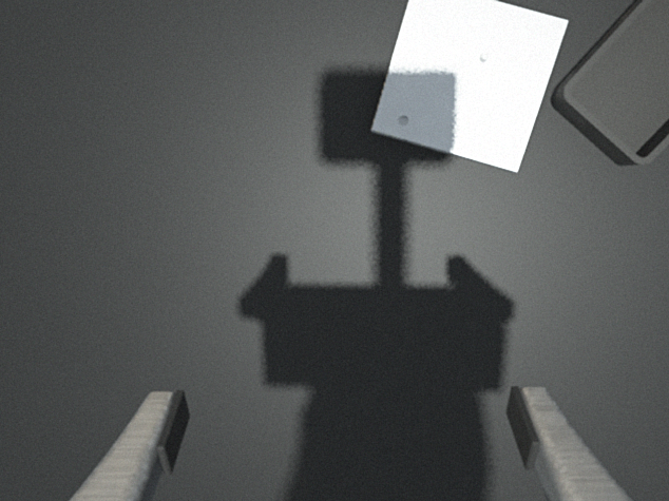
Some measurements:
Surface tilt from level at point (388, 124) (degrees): 0
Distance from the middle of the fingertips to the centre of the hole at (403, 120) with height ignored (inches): 3
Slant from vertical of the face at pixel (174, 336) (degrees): 90
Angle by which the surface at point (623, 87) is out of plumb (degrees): 90
